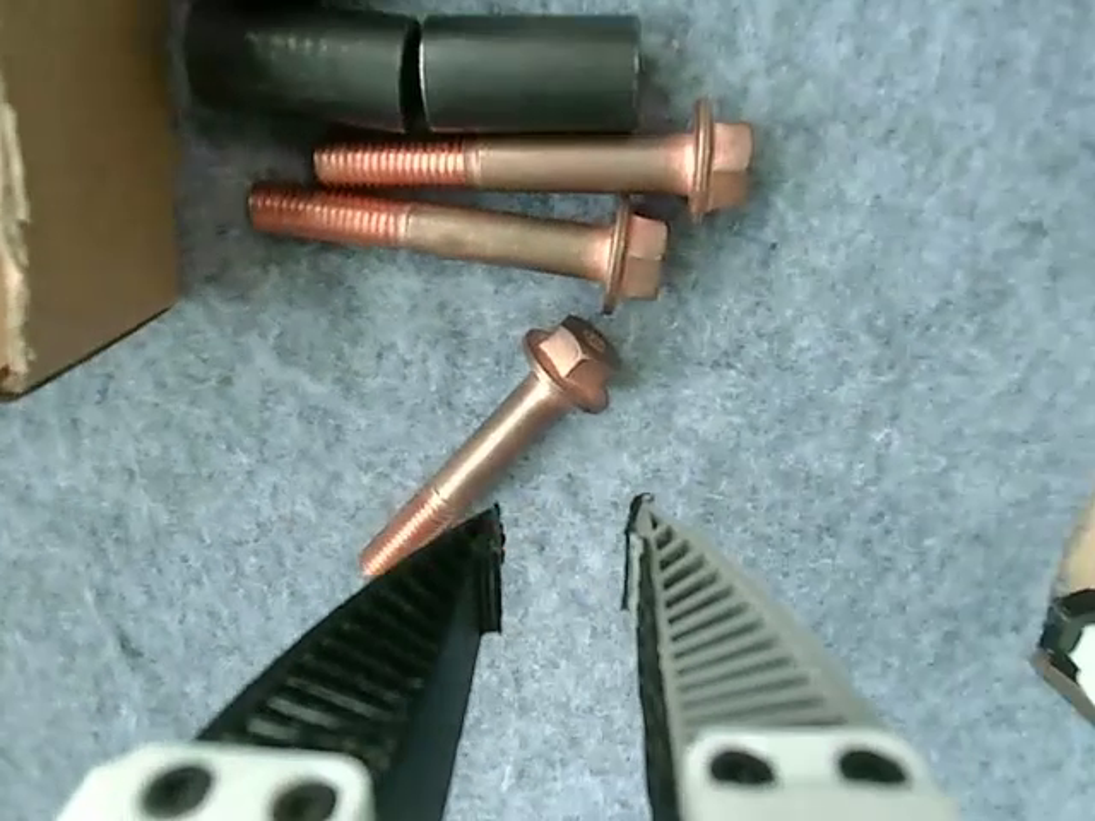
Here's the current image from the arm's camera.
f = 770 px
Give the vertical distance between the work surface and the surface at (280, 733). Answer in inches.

It's 3.4 inches up.

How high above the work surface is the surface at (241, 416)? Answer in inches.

It's 0.0 inches up.

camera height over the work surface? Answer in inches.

It's 5.7 inches up.

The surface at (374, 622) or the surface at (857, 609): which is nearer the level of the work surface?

It's the surface at (857, 609).

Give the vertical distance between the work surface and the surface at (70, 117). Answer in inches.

It's 1.4 inches up.

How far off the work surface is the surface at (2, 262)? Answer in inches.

It's 2.0 inches up.

